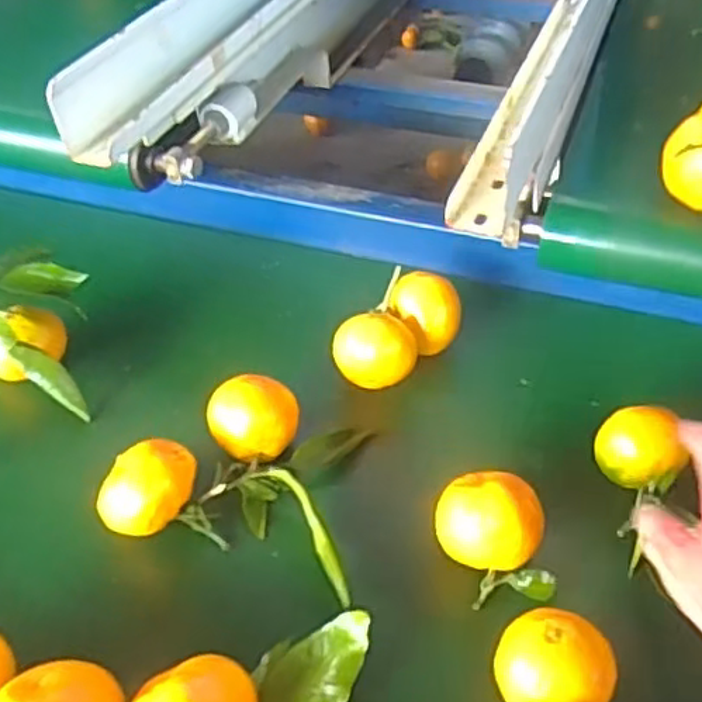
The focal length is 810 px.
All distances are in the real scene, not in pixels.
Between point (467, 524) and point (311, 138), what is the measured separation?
125.5cm

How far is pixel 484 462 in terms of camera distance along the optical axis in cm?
59.7

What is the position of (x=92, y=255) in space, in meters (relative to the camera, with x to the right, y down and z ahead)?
(-0.249, -0.092, 0.782)

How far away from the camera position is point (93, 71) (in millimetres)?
537

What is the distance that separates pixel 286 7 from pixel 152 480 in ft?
1.395

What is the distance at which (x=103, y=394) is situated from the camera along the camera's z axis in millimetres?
626

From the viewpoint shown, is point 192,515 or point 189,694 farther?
point 192,515

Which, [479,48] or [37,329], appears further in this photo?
[479,48]

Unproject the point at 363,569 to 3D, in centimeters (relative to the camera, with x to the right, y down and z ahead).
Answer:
(0.8, 13.8, 51.5)

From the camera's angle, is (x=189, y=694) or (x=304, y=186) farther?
(x=304, y=186)

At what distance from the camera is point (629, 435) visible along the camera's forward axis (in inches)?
20.78

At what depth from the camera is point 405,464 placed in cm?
59.0

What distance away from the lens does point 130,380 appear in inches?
25.05

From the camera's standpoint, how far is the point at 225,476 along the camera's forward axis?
0.547m

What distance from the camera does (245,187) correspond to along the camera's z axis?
2.442 ft

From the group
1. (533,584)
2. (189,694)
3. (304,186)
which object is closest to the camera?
(189,694)

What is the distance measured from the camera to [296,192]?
74.1 centimetres

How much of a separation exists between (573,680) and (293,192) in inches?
18.94

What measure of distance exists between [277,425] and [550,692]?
0.238 m

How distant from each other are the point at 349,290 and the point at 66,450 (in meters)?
0.267

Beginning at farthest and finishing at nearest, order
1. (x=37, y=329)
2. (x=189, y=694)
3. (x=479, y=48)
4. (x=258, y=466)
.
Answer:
(x=479, y=48)
(x=37, y=329)
(x=258, y=466)
(x=189, y=694)

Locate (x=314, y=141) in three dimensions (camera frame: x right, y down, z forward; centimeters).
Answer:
(-7.3, -42.1, 161.1)

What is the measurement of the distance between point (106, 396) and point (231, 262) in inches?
7.55
